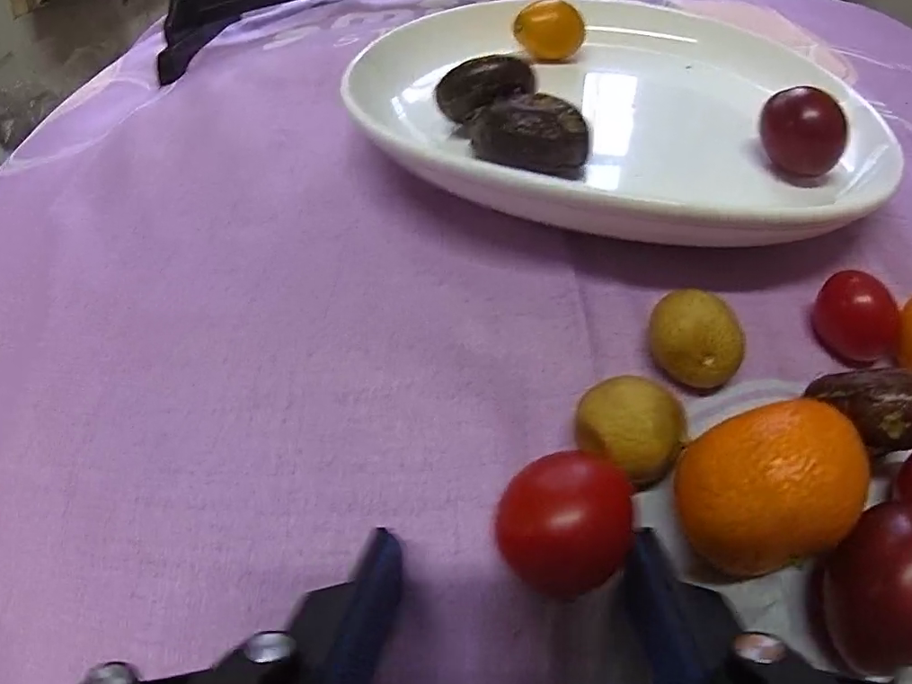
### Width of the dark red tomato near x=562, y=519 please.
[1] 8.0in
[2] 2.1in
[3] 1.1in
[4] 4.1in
3

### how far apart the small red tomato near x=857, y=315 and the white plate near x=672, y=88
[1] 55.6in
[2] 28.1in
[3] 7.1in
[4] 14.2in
3

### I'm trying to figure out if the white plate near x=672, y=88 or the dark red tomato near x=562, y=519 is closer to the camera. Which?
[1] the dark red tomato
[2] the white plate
1

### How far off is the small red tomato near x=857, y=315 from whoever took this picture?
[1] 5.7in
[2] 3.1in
1

